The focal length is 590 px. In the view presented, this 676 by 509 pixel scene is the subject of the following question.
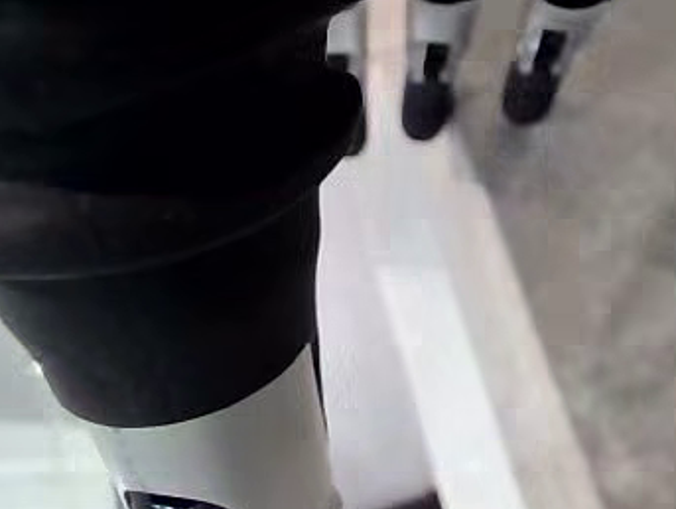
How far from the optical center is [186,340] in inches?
2.34

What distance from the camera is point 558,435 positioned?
163mm

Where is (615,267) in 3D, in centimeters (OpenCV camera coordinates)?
(8.0, 0.4, 16.5)

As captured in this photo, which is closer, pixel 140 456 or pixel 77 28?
pixel 77 28

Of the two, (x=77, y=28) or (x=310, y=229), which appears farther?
(x=310, y=229)

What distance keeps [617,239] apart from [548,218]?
2.0cm

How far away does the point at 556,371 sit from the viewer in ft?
0.54

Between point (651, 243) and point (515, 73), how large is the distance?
6.9cm

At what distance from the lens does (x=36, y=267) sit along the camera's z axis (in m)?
0.05

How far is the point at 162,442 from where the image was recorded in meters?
0.07

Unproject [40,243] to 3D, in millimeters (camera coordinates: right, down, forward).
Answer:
(-23, -1, 50)

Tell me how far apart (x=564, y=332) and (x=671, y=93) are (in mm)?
79

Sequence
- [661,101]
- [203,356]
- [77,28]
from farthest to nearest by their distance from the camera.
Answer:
[661,101], [203,356], [77,28]

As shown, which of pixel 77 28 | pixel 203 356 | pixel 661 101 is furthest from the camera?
pixel 661 101

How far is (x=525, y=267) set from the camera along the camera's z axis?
17.2 centimetres

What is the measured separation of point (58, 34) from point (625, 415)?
0.16 meters

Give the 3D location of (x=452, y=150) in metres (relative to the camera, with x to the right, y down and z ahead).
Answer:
(0.035, -0.032, 0.178)

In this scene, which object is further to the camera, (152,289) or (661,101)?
(661,101)

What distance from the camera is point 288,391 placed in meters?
0.07

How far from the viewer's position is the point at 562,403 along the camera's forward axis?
16.3 centimetres

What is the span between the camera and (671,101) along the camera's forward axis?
0.17 metres

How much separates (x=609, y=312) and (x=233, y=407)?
13.3 centimetres
